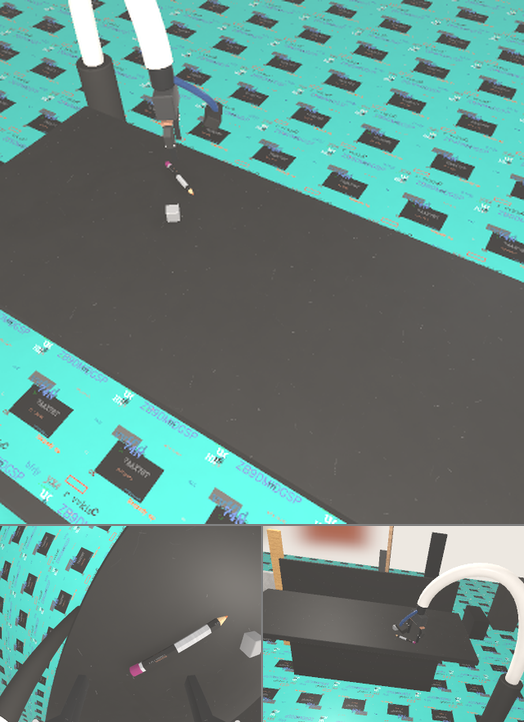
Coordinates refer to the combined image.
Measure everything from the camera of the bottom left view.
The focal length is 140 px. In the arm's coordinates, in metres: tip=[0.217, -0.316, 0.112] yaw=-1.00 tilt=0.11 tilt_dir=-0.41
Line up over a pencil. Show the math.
Pencil: at (177, 647)
Going straight down, the gripper lands at: (132, 648)
Offset right in the picture ≈ 0.040 m
Offset up in the picture ≈ 0.005 m
Picture right, in the arm's axes = (cos(yaw), sin(yaw)) = (cos(-1.00), sin(-1.00)) = (0.540, -0.841)
Picture up, in the arm's axes = (-sin(yaw), cos(yaw)) = (0.841, 0.540)
Move = offset right * picture right + offset up * picture up = 0.040 * (0.540, -0.841) + 0.005 * (0.841, 0.540) = (0.026, -0.031) m
New position = tip + move = (0.217, -0.316) + (0.026, -0.031) = (0.243, -0.347) m
Distance to move = sqrt(0.026^2 + (-0.031)^2) = 0.040 m
Lined up before the move (within 0.02 m)? 0.040 >= 0.02, so no
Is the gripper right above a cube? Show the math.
Cube: at (252, 644)
Going straight down, the gripper lands at: (132, 648)
Offset right in the picture ≈ 0.140 m
Offset up in the picture ≈ 0.007 m
Picture right, in the arm's axes = (cos(yaw), sin(yaw)) = (cos(-1.00), sin(-1.00)) = (0.540, -0.841)
Picture up, in the arm's axes = (-sin(yaw), cos(yaw)) = (0.841, 0.540)
Move = offset right * picture right + offset up * picture up = 0.140 * (0.540, -0.841) + 0.007 * (0.841, 0.540) = (0.081, -0.114) m
New position = tip + move = (0.217, -0.316) + (0.081, -0.114) = (0.298, -0.430) m
Distance to move = sqrt(0.081^2 + (-0.114)^2) = 0.140 m
Lined up (within 0.02 m)? 0.140 >= 0.02, so no
